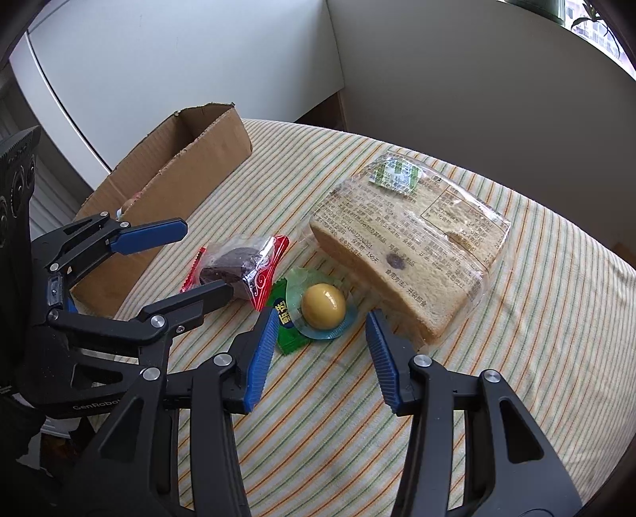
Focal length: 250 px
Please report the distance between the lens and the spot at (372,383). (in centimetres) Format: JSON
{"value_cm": 12.0}
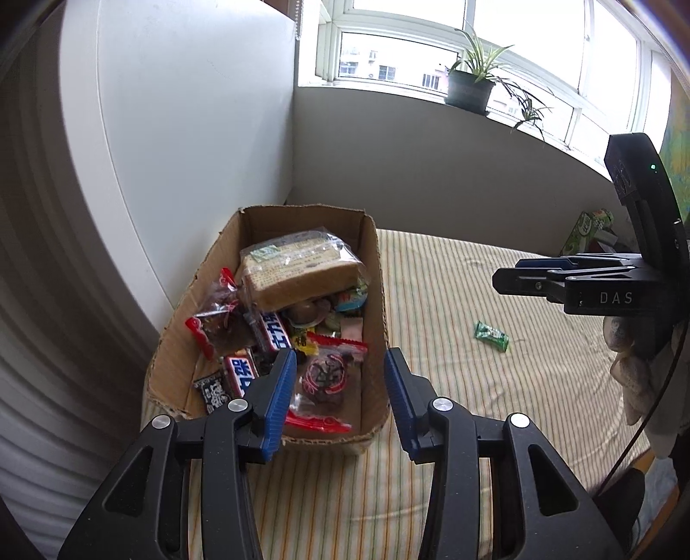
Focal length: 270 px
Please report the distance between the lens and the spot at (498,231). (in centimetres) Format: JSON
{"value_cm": 82.2}
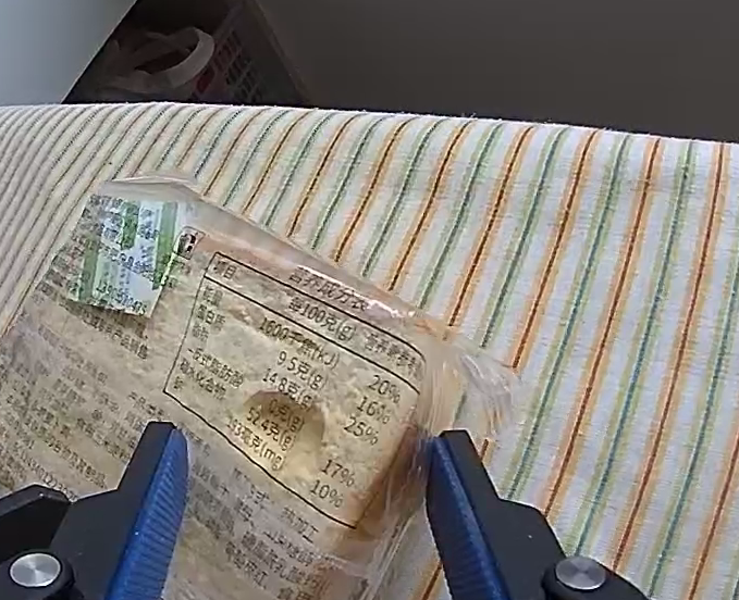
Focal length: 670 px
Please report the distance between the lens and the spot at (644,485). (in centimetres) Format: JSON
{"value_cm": 13.1}
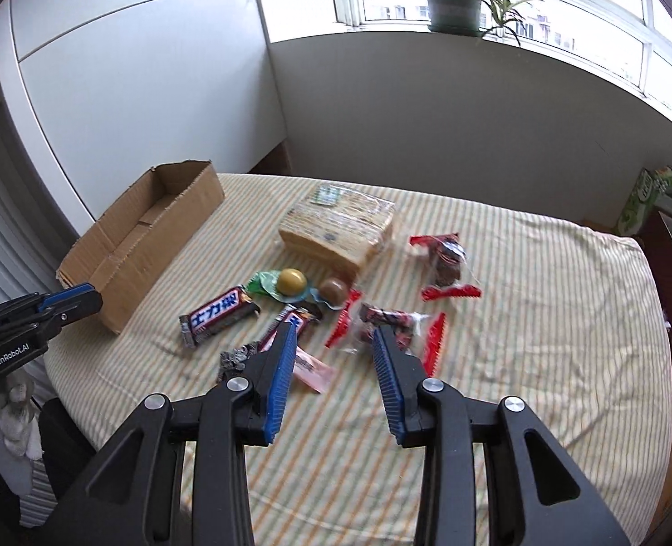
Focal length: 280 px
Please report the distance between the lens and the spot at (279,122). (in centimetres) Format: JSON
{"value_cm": 74.3}
